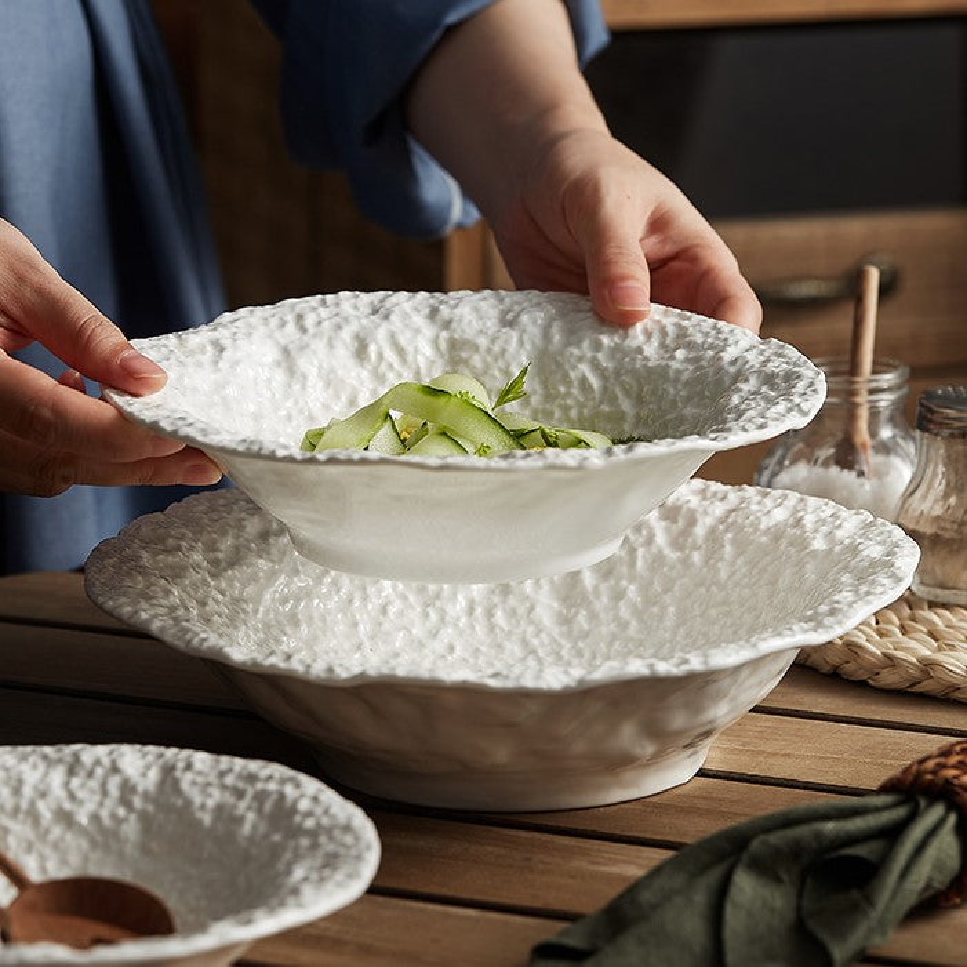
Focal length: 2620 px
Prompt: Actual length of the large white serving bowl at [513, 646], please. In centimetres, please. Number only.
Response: 28.9

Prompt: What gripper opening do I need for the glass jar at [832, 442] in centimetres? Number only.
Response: 6.9

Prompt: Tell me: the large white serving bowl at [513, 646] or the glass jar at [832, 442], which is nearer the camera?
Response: large white serving bowl

